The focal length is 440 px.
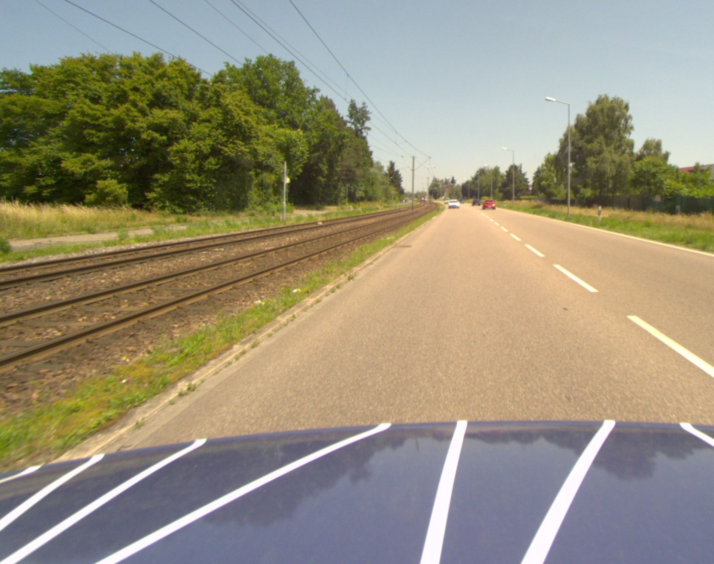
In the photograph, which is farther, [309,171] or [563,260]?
[309,171]

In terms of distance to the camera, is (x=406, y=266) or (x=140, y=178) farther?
(x=140, y=178)

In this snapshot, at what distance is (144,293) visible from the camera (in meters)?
8.86

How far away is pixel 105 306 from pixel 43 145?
29560mm

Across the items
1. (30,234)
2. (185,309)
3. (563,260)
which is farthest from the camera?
(30,234)

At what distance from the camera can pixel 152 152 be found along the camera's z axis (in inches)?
1333

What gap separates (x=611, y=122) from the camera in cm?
4530

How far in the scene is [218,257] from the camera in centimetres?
1352

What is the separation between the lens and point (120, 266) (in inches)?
464

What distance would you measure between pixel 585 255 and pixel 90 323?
10748mm

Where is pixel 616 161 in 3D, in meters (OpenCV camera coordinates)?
(29.92, -13.46, 43.80)

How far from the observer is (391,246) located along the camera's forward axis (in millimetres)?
15004

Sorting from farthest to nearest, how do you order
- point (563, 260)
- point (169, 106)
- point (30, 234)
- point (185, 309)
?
point (169, 106)
point (30, 234)
point (563, 260)
point (185, 309)

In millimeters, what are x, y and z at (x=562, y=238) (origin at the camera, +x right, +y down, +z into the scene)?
(8202, -1596, 16106)

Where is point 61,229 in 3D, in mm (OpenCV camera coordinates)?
(-11709, -2448, 21399)

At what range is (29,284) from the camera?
9.42m

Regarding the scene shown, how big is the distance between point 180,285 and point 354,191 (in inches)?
2492

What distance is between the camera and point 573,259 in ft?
34.6

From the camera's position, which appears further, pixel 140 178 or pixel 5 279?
pixel 140 178

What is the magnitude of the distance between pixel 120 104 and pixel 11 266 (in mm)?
23123

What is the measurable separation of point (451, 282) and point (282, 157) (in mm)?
38549

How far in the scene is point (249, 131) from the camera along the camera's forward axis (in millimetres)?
33163

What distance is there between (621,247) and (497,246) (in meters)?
4.09
